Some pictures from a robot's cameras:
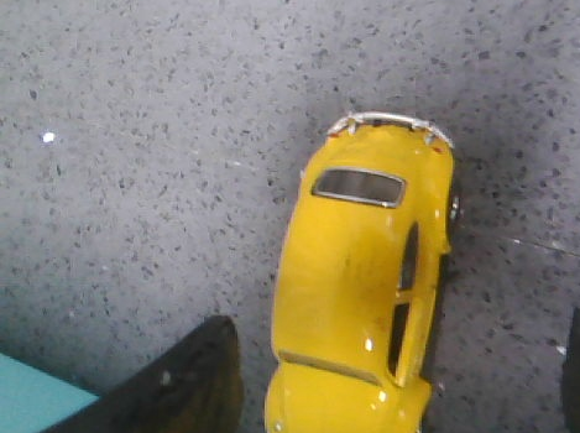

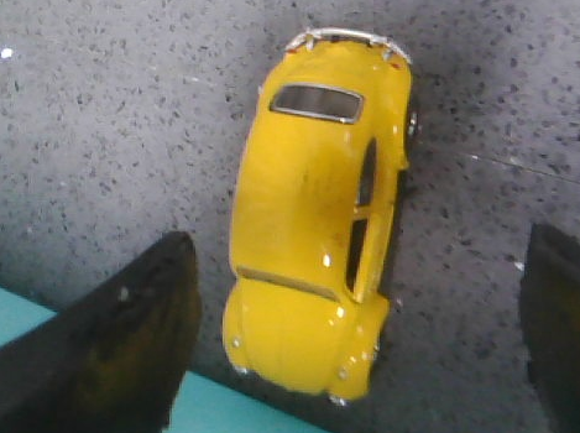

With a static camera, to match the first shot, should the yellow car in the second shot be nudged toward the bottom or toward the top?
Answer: toward the bottom
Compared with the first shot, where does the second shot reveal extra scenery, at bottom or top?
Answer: bottom
